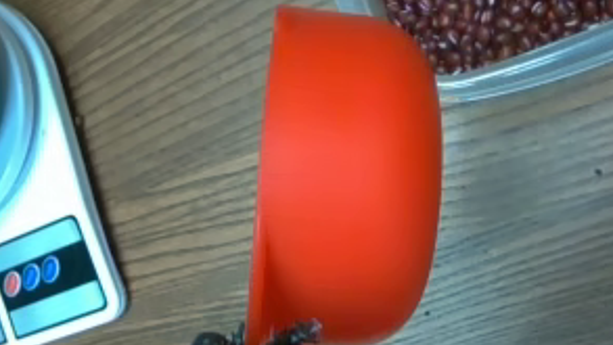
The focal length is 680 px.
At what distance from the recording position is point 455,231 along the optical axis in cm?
33.3

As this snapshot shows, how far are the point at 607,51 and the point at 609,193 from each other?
0.282 ft

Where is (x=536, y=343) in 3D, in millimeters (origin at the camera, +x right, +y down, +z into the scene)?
(104, 78, 323)

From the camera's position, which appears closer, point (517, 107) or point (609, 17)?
point (609, 17)

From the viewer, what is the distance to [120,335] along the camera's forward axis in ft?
1.27

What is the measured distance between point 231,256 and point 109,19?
157 mm

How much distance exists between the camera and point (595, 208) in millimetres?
316

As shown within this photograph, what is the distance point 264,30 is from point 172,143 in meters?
0.08

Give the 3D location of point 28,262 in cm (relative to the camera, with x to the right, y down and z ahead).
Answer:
(-15.9, 5.1, 38.2)

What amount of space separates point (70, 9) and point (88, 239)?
0.14 meters

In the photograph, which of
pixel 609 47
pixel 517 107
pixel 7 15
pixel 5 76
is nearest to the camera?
pixel 609 47

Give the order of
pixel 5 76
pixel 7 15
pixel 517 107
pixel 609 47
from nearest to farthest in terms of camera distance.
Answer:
1. pixel 609 47
2. pixel 517 107
3. pixel 5 76
4. pixel 7 15

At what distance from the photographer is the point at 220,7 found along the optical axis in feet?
1.21

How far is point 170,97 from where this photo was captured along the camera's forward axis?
37.9cm

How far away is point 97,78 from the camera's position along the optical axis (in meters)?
0.39

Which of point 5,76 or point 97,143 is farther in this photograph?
point 97,143

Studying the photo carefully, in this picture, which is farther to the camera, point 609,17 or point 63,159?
point 63,159

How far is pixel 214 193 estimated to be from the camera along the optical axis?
0.37m

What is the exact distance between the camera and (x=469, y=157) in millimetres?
332

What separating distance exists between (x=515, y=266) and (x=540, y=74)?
10.5 centimetres

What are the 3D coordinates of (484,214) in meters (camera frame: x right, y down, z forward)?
(0.084, 0.019, 0.330)

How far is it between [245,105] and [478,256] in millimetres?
141

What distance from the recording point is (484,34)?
0.28 m
